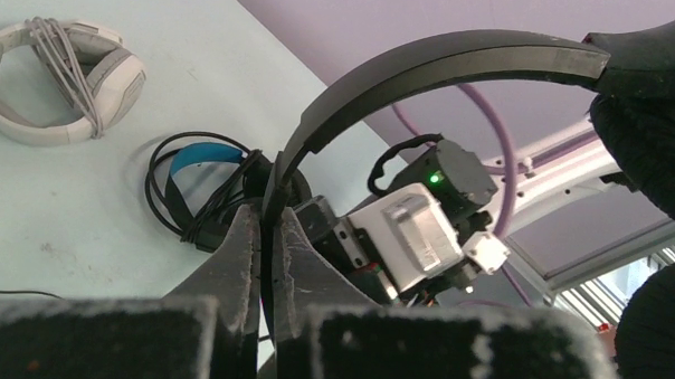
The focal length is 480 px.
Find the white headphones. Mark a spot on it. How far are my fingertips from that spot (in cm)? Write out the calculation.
Where the fingertips would meet: pixel (268, 213), depth ≈ 14.9 cm
White headphones: pixel (96, 70), depth ≈ 59.7 cm
Ahead = object depth − fingertip depth = 59.7 − 14.9 = 44.8 cm
Right of the fingertips ≈ -22.1 cm
Down from the fingertips ≈ -12.4 cm
Straight-line distance = √(ahead² + right² + down²) = √(44.8² + (-22.1)² + (-12.4)²) = 51.5 cm
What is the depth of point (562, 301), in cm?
88.8
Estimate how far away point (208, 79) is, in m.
0.814
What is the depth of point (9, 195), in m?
0.553
